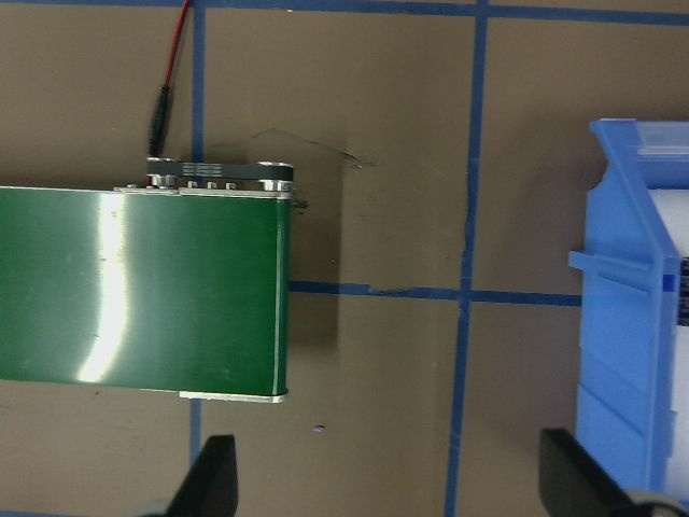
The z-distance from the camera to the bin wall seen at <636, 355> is 331 millimeters.
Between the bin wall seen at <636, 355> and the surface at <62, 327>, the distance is 422 millimeters.
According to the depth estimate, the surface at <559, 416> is 448 millimeters from the camera.
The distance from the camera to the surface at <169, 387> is 390 millimeters.
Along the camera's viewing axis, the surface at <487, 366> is 446 millimeters out.
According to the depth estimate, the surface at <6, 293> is 393 millimeters from the camera.
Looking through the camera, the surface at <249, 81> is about 426 millimeters away.
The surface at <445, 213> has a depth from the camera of 432 millimeters.
